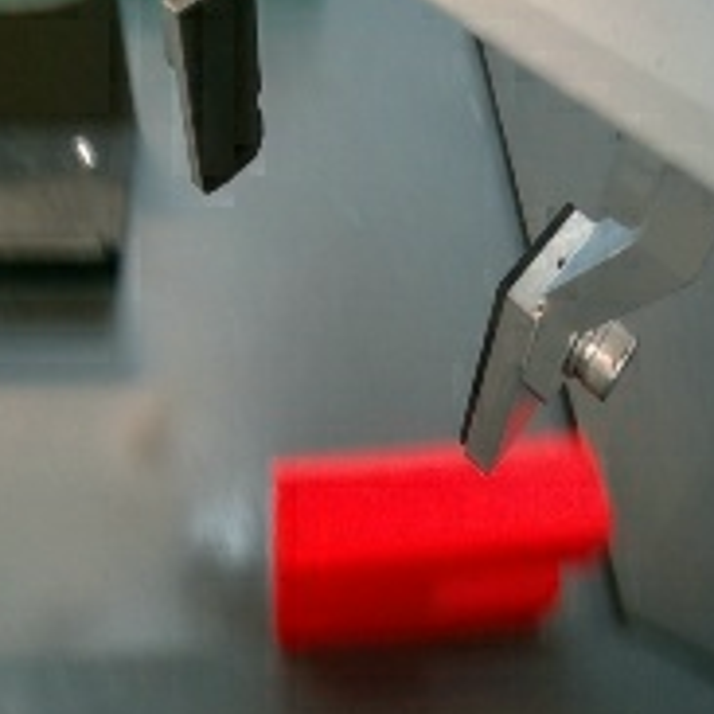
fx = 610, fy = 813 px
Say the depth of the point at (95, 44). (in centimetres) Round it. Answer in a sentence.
Relative to the camera, the point at (95, 44) sits at a depth of 30 centimetres.
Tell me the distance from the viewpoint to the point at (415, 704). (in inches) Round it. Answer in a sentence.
Along the camera's viewing axis, the point at (415, 704) is 7 inches out.
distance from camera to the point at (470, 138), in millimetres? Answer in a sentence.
The distance between the lens and the point at (470, 138) is 364 millimetres.
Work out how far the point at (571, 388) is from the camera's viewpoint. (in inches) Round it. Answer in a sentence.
Along the camera's viewing axis, the point at (571, 388) is 11 inches out.
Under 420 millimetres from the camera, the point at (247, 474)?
yep
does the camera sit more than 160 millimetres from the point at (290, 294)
yep
